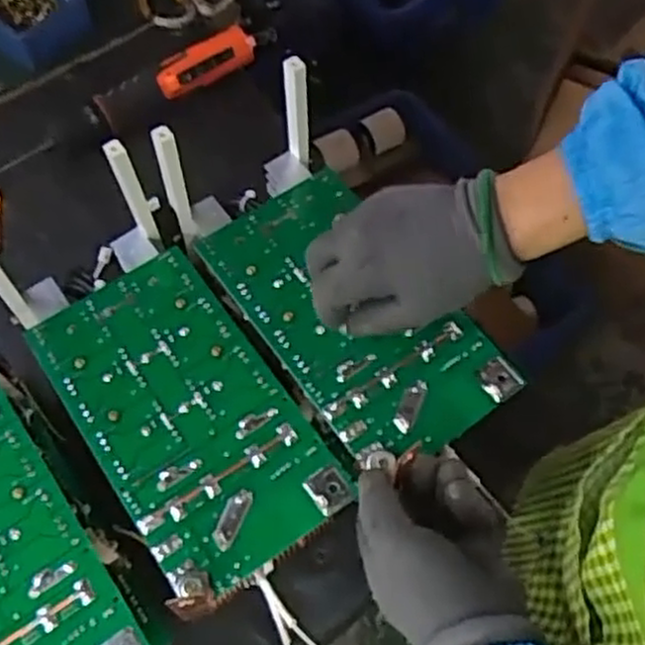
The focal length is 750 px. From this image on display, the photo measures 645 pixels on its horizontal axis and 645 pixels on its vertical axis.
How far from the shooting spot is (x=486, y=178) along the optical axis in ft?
1.444

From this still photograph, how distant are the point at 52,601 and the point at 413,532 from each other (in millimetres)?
215

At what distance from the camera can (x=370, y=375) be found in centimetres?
50.7

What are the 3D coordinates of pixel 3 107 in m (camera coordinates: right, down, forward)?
(-0.329, -0.222, 0.766)

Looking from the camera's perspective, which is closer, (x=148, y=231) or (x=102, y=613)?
(x=102, y=613)

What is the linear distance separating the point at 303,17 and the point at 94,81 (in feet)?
3.094

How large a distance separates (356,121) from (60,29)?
0.806 m

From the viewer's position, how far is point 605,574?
0.395 m

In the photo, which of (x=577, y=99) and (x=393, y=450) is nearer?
(x=393, y=450)

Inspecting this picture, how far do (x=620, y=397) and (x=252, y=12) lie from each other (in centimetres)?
108.6

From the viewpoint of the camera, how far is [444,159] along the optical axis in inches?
63.59

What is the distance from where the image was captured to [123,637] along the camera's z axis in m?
0.432

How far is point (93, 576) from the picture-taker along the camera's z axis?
448 mm

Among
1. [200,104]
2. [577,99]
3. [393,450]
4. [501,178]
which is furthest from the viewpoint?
[577,99]

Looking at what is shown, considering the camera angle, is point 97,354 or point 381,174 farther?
point 381,174

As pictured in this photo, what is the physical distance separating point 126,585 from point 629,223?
0.407 m

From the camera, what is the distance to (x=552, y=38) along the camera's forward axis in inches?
70.43

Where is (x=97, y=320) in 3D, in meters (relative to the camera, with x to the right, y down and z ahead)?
(-0.158, -0.002, 0.526)

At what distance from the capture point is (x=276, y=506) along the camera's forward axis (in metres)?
0.468

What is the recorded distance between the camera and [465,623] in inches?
14.78

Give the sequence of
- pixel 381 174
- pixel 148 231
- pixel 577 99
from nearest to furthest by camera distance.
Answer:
pixel 148 231 < pixel 577 99 < pixel 381 174

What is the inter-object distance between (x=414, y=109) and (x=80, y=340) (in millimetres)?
1221

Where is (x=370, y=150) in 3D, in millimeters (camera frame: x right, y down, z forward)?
(98, -352, 1537)
